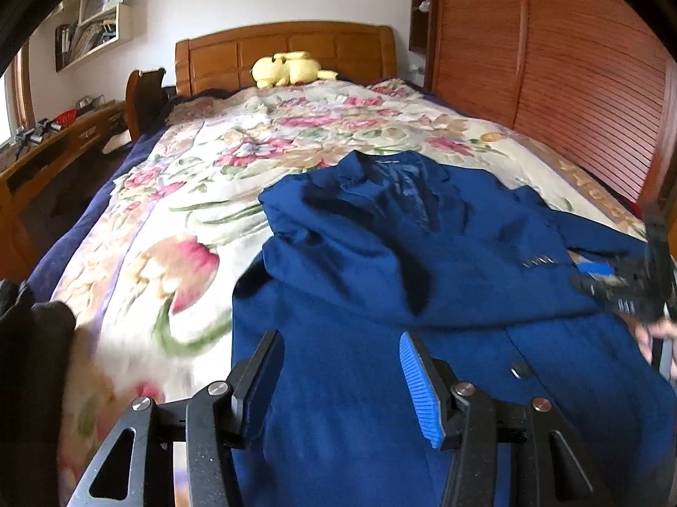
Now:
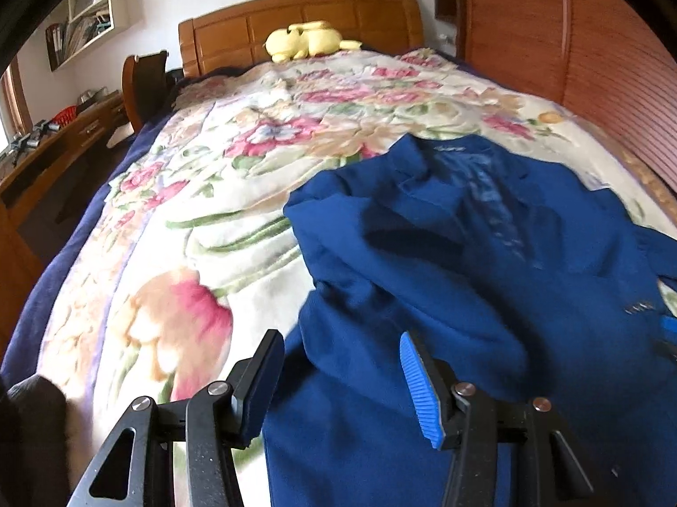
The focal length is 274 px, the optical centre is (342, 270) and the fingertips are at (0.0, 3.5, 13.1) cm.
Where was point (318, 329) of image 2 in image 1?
[273, 253]
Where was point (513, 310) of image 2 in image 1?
[407, 255]
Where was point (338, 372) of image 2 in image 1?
[283, 277]
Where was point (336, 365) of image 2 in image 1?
[283, 271]
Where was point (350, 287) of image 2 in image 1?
[296, 234]
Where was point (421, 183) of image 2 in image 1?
[357, 184]
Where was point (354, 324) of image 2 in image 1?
[295, 250]
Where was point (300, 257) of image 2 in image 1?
[267, 227]
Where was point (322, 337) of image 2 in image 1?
[275, 257]
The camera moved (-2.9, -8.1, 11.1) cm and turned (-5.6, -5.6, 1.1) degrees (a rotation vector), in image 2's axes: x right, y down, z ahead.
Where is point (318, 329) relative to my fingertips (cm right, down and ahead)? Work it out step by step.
Same point in image 1: (273, 253)
Lens distortion: small
Without the rotation = (273, 253) rotated by (5.6, 5.6, -1.1) degrees = (300, 228)
Disparity in y = 228 - 329 = -101 px
Pixels from centre = 228 - 270 = -42 px
Depth = (focal length * move down - pixels from centre * move ahead) / disparity = (274 * (-8.1) - (-42) * 11.1) / (-101) = (-2219.4 - (-466.2)) / (-101) = -1753.2 / (-101) = 17.4 cm
Right of the camera = (x - centre x) * depth / focal length = (318 - 342) * 17.4 / 274 = -1.5 cm
Down from the camera = (y - centre y) * depth / focal length = (329 - 270) * 17.4 / 274 = 3.7 cm
Offset = (right, down, depth) - fingertips = (-1.5, 3.7, 17.4) - (0.0, 3.5, 13.1) = (-1.5, 0.2, 4.3) cm
Between the fingers? no
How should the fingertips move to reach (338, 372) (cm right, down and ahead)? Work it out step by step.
Same point in image 1: (283, 277)
Lens distortion: small
Without the rotation = (283, 277) rotated by (5.6, 5.6, -1.1) degrees = (310, 251)
Disparity in y = 251 - 372 = -121 px
Pixels from centre = 251 - 270 = -19 px
Depth = (focal length * move down - pixels from centre * move ahead) / disparity = (274 * (-8.1) - (-19) * 11.1) / (-121) = (-2219.4 - (-210.9)) / (-121) = -2008.5 / (-121) = 16.6 cm
Right of the camera: about -0.2 cm
Down from the camera: about 6.5 cm
Offset = (right, down, depth) - fingertips = (-0.2, 6.5, 16.6) - (0.0, 3.5, 13.1) = (-0.2, 3.0, 3.5) cm
Between the fingers? no
